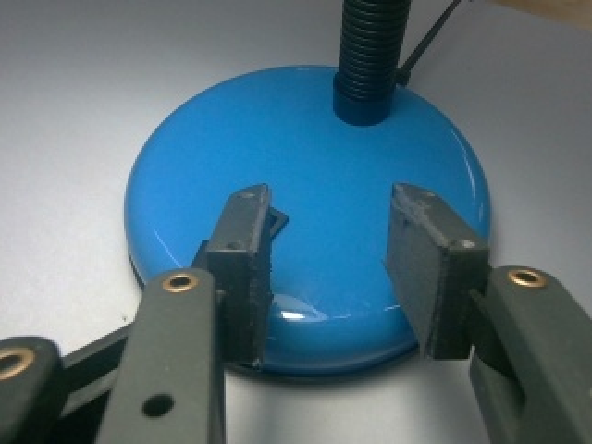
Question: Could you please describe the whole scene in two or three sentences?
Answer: A glossy blue, round base with a black ribbed neck rests on a plain grey surface. Two dark gripper jaws reach in from the bottom of the view, with the base visible between and behind them. A small dark part on the base is partly hidden by the left jaw.

Question: What's the depth to the small dark switch at pixel (x=280, y=221) (cm)?
Answer: 13.7 centimetres

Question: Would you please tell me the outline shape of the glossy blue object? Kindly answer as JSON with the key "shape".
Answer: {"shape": "round"}

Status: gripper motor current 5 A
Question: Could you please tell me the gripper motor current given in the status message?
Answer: The gripper motor current is 5 A.

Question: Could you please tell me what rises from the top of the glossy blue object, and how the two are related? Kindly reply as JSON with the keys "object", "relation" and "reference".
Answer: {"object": "black ribbed neck", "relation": "on", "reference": "glossy blue object"}

